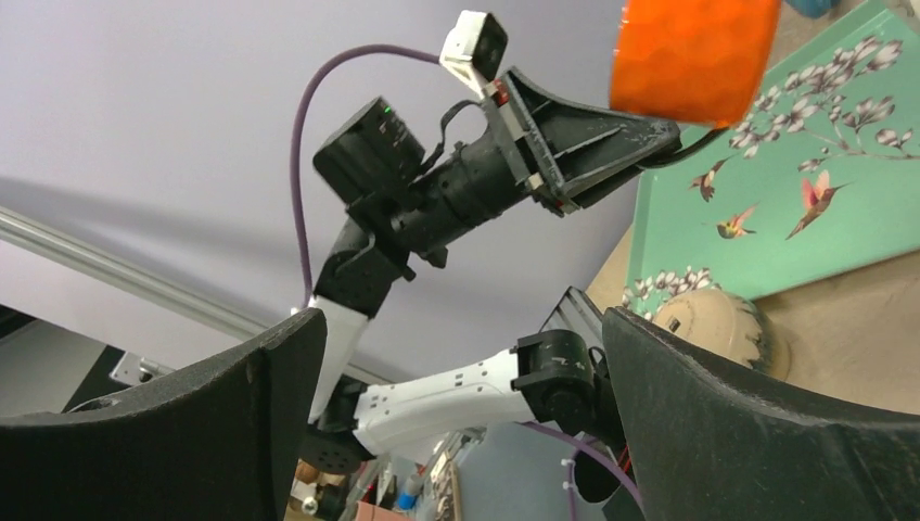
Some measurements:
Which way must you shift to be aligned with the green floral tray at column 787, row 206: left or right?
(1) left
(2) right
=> (2) right
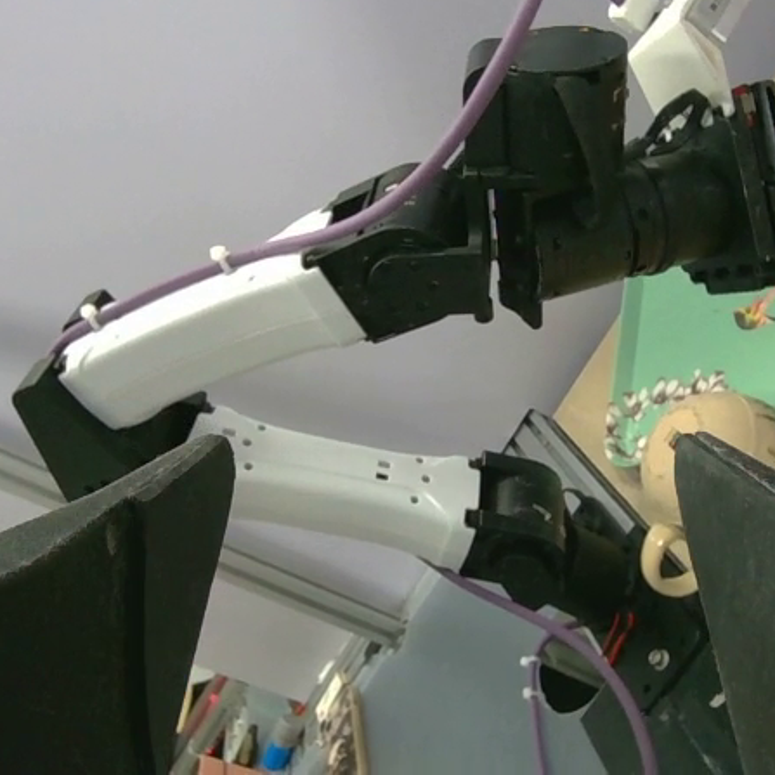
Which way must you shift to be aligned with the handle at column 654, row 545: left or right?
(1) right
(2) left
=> (1) right
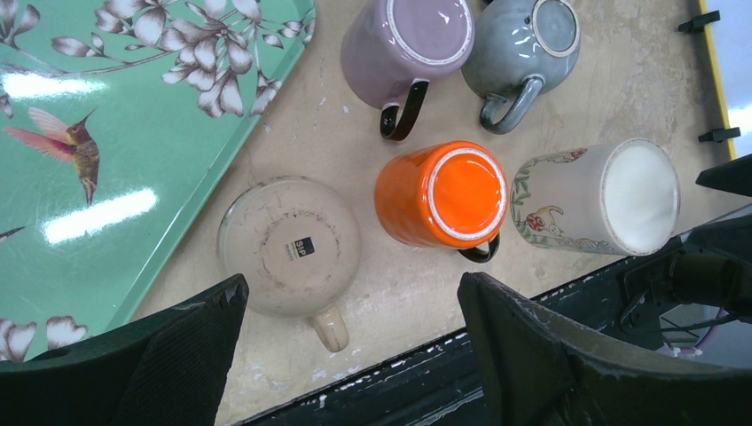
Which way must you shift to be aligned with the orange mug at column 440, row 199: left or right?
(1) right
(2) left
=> (1) right
